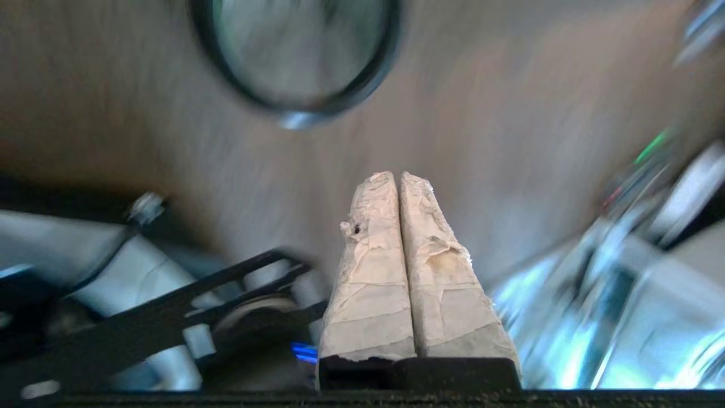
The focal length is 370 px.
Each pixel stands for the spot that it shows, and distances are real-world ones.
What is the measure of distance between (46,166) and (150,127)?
0.554 ft

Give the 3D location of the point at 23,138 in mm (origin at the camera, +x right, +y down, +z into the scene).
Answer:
(-528, -103, 558)

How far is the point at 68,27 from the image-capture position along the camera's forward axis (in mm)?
526

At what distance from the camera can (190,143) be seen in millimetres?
668

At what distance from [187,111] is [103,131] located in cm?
13.5

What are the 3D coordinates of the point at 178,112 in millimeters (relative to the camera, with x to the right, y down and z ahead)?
(-327, -163, 637)

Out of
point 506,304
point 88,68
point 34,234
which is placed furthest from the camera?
point 506,304

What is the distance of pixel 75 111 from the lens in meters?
0.573

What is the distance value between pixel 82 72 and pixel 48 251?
0.975 ft

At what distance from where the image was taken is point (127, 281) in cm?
46.2

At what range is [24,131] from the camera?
1.823 ft

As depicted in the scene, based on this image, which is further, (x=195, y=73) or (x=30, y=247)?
(x=195, y=73)

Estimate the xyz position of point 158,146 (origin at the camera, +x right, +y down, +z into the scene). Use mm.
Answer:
(-368, -105, 647)

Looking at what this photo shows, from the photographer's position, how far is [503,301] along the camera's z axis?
1306mm

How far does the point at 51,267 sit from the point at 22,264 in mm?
26

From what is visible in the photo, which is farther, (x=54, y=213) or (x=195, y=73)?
(x=195, y=73)

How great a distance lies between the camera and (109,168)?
0.627m

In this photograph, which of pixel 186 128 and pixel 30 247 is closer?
pixel 30 247

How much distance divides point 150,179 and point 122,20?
0.862 ft

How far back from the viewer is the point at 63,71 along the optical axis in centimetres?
54.5

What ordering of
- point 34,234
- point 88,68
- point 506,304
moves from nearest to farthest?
1. point 34,234
2. point 88,68
3. point 506,304

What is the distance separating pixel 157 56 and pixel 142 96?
70 mm

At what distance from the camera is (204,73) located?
0.629 m
